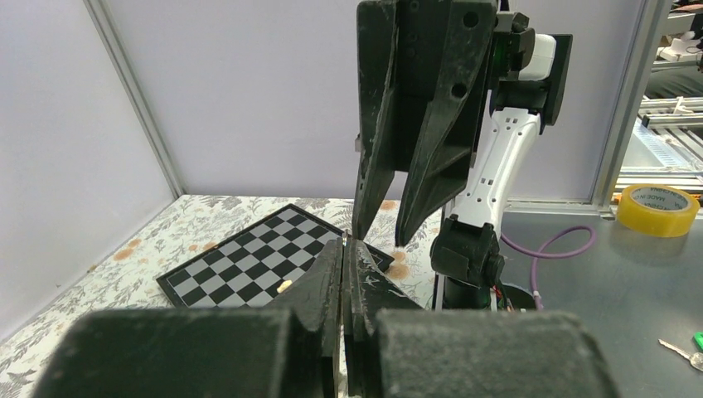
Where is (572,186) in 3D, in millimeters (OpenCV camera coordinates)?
(444, -34, 715)

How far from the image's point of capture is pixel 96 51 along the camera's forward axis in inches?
30.53

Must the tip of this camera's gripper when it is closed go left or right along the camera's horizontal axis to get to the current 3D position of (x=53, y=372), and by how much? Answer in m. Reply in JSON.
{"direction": "left", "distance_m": 0.024}

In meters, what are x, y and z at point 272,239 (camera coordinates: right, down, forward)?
(-0.164, 0.074, 0.722)

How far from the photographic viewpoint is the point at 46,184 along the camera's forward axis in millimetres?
688

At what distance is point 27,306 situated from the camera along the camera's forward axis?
66.3 centimetres

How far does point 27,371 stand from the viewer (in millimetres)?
549

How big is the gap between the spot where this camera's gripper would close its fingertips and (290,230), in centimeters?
60.6

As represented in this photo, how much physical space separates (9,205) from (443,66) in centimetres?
81.0

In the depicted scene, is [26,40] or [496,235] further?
[26,40]

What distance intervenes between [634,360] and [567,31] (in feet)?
1.63

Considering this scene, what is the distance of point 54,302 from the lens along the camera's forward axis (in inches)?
26.87

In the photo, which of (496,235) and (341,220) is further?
(341,220)

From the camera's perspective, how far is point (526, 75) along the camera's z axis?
46.5 centimetres

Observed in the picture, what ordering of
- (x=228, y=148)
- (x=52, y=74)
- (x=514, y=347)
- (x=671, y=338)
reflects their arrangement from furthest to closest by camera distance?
(x=228, y=148), (x=52, y=74), (x=671, y=338), (x=514, y=347)

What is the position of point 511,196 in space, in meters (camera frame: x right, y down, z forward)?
(0.338, -0.014, 0.761)

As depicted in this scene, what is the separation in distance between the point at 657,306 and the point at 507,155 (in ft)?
1.00

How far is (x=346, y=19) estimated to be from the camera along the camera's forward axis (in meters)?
0.67

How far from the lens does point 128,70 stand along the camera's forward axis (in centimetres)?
83.1

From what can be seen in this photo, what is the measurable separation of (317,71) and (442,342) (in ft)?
2.49

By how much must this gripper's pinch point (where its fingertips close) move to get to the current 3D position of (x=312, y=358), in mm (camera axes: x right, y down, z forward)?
(-3, 2, -102)

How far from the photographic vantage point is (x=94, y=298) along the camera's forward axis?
2.201 ft

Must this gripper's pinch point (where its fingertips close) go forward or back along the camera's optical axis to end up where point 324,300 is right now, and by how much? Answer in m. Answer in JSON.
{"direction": "back", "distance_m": 0.068}

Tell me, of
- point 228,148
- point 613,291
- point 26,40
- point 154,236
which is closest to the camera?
point 613,291

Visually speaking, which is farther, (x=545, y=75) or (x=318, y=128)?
(x=318, y=128)

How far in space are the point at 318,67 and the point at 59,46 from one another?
51.7 cm

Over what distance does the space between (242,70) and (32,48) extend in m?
0.38
